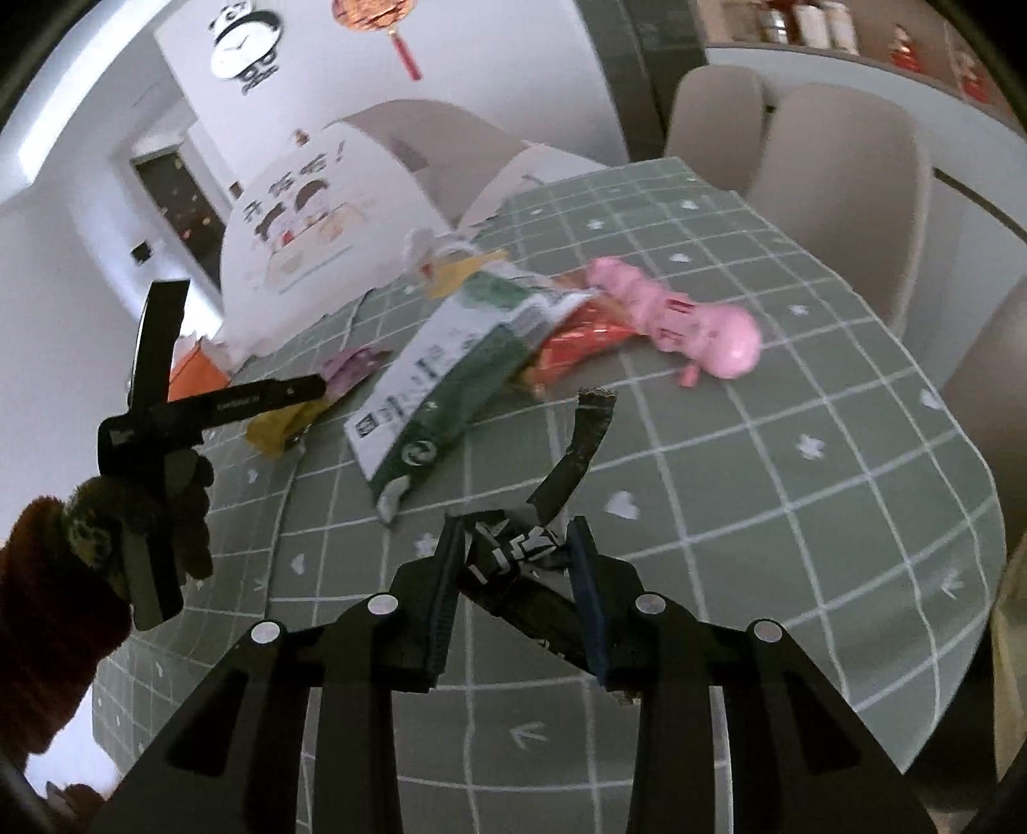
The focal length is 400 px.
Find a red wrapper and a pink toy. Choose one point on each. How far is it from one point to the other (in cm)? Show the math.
Red wrapper: at (594, 328), depth ≈ 21.2 cm
Pink toy: at (722, 342), depth ≈ 17.2 cm
Gap in the image plane ≈ 5.9 cm
Depth gap = 21.2 - 17.2 = 4.0 cm
Total distance = √(gap in the image plane² + depth gap²) = √(5.9² + 4.0²) = 7.1 cm
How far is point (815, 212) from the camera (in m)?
0.52
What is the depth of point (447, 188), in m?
0.46
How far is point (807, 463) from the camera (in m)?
0.15
